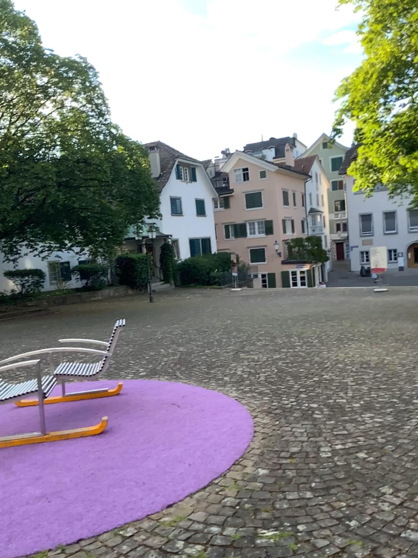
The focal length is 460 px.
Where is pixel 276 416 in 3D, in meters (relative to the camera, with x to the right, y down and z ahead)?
(0.63, 1.32, 4.25)

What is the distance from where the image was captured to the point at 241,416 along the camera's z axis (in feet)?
14.0

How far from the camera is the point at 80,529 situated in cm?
246

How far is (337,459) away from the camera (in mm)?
3162

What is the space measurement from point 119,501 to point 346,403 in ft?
8.10

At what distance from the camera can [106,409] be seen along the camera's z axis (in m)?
4.67

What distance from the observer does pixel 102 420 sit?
4.30 m

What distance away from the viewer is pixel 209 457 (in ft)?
11.0

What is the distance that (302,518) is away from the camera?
245cm

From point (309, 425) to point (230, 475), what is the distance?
1113 mm

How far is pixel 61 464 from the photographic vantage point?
11.1ft

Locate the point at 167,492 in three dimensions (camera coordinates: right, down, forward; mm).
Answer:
(-248, 1348, 2840)

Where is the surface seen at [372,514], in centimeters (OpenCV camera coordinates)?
(86, 126, 242)

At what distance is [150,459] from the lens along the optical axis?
3393mm
